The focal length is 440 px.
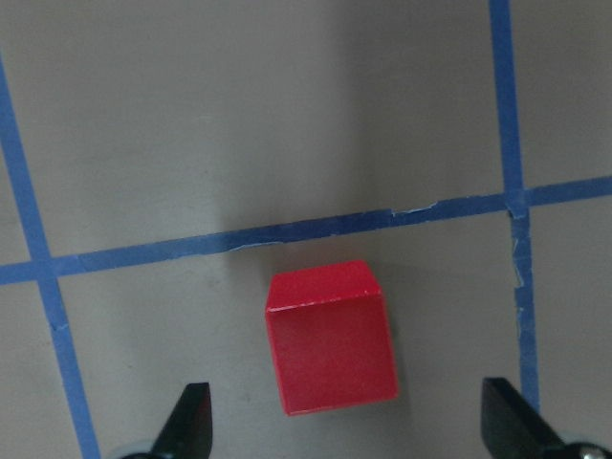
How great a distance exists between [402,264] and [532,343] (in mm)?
83

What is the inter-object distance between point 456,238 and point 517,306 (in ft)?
0.164

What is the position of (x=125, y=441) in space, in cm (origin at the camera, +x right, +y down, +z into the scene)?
(-9.8, 11.3, 23.7)

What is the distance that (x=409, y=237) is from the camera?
0.222 metres

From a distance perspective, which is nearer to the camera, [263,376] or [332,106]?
[332,106]

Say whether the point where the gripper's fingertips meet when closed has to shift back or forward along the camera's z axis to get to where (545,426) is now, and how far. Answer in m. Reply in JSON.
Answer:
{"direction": "back", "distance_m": 0.047}

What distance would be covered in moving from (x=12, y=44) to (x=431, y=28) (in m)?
0.192

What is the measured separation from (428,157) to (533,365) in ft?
0.413

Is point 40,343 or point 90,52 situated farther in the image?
point 40,343

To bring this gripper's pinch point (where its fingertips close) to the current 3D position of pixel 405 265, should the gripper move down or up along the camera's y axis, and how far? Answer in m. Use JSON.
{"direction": "up", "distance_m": 0.040}

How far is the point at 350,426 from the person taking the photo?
0.240 meters

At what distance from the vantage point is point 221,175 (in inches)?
8.42

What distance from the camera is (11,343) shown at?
225 millimetres

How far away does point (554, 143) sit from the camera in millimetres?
216

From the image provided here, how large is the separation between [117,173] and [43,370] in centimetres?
11.1

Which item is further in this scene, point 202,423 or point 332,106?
point 332,106

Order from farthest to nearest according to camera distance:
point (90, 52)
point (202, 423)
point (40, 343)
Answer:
1. point (40, 343)
2. point (90, 52)
3. point (202, 423)

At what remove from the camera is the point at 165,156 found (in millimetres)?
211

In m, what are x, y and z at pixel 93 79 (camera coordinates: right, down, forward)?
(-0.099, -0.070, 0.204)

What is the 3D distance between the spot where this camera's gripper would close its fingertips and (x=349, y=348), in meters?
0.021

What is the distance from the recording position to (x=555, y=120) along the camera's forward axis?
21.4 centimetres

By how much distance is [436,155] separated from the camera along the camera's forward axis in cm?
21.5

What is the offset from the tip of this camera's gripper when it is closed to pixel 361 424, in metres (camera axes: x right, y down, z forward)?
(0.016, 0.047, 0.080)

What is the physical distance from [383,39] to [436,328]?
0.145 meters

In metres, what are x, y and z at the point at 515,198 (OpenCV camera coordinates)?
(0.103, -0.016, 0.220)

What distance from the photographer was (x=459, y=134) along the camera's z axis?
0.214 metres

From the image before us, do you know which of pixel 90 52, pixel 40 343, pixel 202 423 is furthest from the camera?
pixel 40 343
